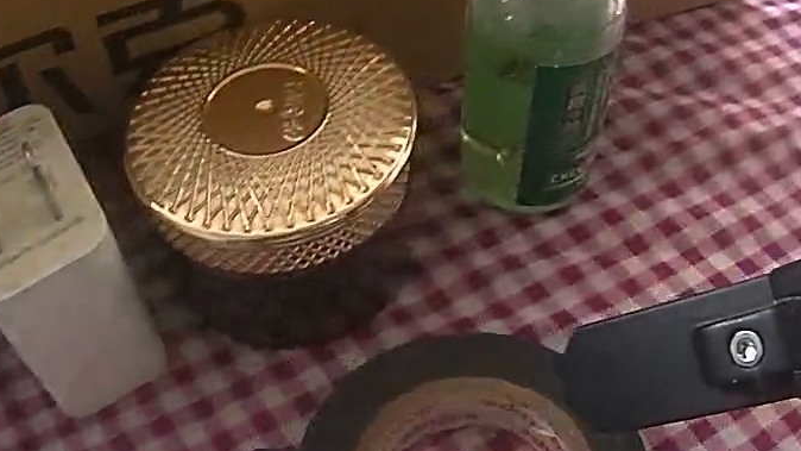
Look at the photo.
> Which side edge of the image is the gold-lidded jar located at (x=270, y=141) not nearer to than the dropper bottle located at (x=547, y=6), left or right?
right
> Turn the photo upside down with a half-turn. Is the dropper bottle located at (x=547, y=6) then to the right or left of the gold-lidded jar located at (x=270, y=141)?
left
